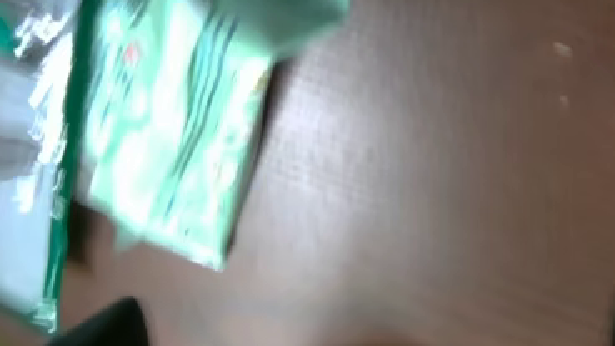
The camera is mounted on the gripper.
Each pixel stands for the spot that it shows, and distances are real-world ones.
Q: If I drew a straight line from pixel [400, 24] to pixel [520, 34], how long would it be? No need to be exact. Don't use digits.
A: thirty-seven millimetres
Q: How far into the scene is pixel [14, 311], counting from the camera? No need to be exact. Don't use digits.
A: two hundred thirty-nine millimetres
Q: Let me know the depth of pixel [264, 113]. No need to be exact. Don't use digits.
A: one hundred ninety-two millimetres
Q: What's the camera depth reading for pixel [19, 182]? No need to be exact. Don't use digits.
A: one hundred eighty-nine millimetres
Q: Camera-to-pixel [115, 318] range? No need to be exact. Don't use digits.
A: ninety-one millimetres
